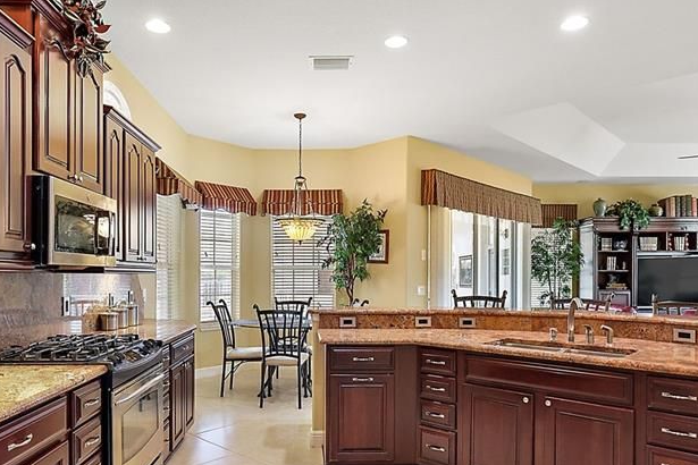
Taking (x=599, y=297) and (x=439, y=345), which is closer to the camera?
(x=439, y=345)

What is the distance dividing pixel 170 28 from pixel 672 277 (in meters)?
9.10

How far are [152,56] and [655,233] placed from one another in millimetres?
8766

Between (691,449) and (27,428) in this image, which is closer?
(27,428)

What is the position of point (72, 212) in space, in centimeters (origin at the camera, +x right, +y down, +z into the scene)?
(-142, -9, 253)

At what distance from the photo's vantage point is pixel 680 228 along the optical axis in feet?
30.3

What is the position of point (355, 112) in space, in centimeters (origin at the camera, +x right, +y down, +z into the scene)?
(5, -126, 567)

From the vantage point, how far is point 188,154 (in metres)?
6.33

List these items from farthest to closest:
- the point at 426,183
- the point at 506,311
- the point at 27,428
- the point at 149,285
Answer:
1. the point at 426,183
2. the point at 149,285
3. the point at 506,311
4. the point at 27,428

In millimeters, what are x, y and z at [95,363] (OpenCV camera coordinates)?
(-1181, 613, 2222)

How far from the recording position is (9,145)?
7.04ft

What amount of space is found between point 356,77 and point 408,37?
0.82 m

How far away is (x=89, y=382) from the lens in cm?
207

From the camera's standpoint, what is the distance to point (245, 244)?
279 inches

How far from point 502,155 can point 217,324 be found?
4.60 metres

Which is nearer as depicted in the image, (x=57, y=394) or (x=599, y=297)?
(x=57, y=394)

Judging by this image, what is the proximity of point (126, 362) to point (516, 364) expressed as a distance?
2143 mm

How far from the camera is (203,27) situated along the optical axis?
3.78 metres

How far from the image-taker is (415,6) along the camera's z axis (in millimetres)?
3554

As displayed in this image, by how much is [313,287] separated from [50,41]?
4981 mm

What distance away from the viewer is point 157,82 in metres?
4.77

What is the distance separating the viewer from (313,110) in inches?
220

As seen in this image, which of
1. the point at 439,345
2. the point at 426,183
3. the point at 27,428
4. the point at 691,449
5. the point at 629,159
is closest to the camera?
the point at 27,428
